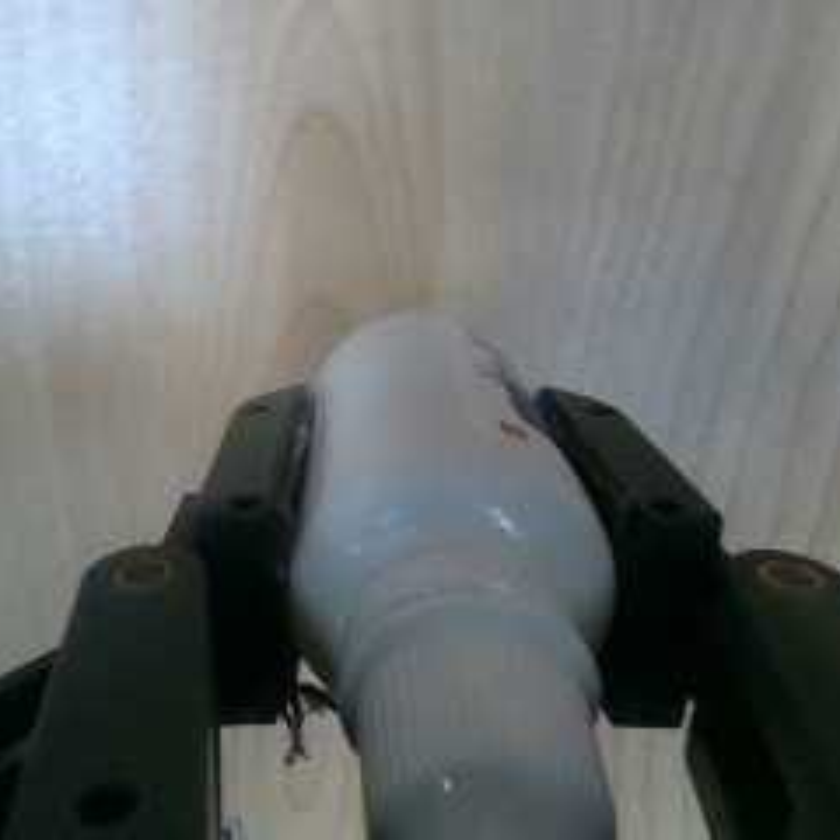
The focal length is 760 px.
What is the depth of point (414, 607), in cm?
6.6
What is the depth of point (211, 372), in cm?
13.2
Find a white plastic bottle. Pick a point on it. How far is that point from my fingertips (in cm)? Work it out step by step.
Where the fingertips would meet: pixel (405, 463), depth ≈ 11.2 cm
White plastic bottle: pixel (442, 502), depth ≈ 7.2 cm
Forward = object depth - fingertip depth = 7.2 - 11.2 = -4.0 cm
Right of the fingertips ≈ 0.0 cm
Down from the fingertips ≈ 0.1 cm
Total distance = √(forward² + right² + down²) = √((-4.0)² + 0.0² + 0.1²) = 4.0 cm
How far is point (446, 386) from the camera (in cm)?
8.6
